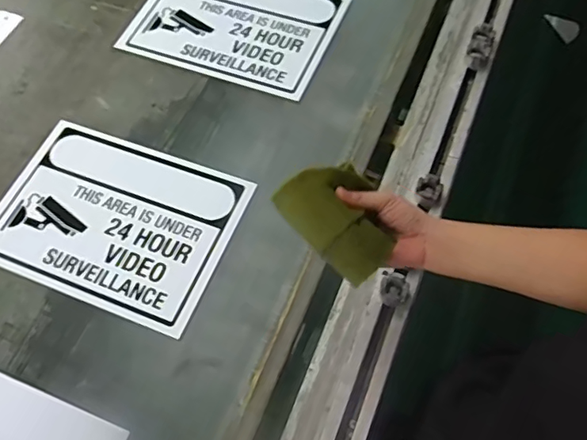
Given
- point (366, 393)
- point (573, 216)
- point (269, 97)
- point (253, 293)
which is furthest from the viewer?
point (573, 216)

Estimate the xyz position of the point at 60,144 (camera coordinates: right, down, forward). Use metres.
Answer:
(-0.374, -0.122, 0.861)

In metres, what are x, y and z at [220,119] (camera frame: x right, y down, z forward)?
(-0.119, -0.166, 0.869)

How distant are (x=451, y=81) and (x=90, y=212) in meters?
0.593

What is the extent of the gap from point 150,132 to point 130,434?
18.39 inches

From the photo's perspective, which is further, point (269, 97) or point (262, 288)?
point (269, 97)

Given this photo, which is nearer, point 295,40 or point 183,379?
point 183,379

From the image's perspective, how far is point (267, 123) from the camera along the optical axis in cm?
86.2

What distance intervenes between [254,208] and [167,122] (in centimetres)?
23.6

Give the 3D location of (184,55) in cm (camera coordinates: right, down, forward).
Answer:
(-19.0, -29.0, 93.1)

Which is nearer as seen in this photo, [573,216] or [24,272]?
[24,272]

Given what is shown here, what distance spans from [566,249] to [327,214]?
215 millimetres

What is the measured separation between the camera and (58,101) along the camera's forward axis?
91.1cm

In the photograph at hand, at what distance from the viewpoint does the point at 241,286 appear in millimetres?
712

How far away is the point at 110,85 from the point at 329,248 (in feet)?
2.047

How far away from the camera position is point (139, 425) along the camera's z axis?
66.4 centimetres

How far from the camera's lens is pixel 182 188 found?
0.808m

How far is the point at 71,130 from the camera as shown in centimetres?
87.1

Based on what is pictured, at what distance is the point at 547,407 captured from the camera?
76.8cm

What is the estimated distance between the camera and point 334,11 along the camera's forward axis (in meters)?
0.951

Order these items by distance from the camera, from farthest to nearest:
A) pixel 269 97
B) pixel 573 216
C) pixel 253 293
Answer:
pixel 573 216 > pixel 269 97 > pixel 253 293

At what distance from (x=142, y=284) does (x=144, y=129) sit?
283mm

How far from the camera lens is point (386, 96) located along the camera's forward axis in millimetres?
851
